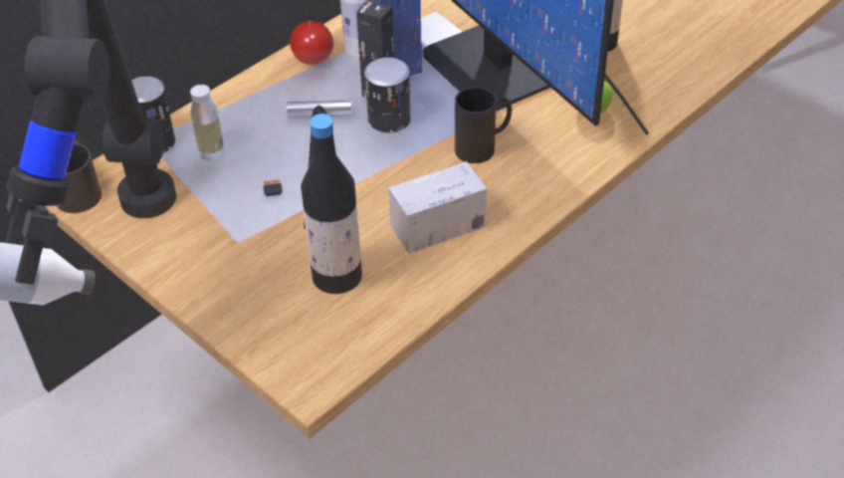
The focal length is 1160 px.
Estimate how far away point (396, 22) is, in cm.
199.1
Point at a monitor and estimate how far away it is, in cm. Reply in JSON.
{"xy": [535, 40], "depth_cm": 191.0}
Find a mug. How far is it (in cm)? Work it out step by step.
Position in the image: (478, 123)
Opposite edges: (483, 89), (483, 161)
Size in the image = 161 - 89 = 72 px
Real size ≈ 11.9 cm
Depth = focal length · real size / size in the image = 1160 · 11.9 / 72 = 191.7 cm
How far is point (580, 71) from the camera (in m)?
1.83
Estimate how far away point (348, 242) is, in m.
1.65
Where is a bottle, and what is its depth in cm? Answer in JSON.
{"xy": [206, 123], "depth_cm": 187.6}
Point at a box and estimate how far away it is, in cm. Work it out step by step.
Position in the image: (437, 207)
Opposite edges: (390, 223), (486, 191)
Size in the image = √((486 - 390)² + (223 - 191)²) = 101 px
Real size ≈ 15.5 cm
Depth = focal length · real size / size in the image = 1160 · 15.5 / 101 = 178.0 cm
